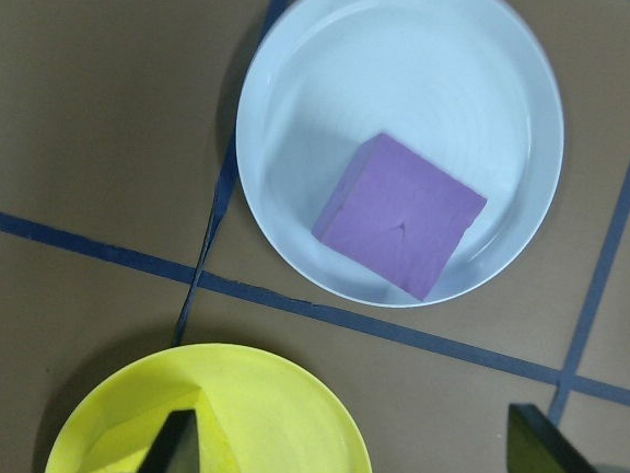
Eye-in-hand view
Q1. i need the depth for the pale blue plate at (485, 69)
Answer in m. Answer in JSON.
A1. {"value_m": 0.296}

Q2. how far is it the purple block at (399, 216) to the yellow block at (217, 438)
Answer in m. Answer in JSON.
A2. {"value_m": 0.166}

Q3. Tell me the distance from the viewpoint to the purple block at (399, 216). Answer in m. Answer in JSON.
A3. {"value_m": 0.238}

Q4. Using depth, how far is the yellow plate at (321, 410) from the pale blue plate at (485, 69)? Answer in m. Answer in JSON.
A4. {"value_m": 0.223}

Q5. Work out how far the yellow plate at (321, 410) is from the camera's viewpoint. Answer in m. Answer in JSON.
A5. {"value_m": 0.301}

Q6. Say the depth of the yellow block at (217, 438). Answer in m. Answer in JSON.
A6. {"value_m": 0.291}

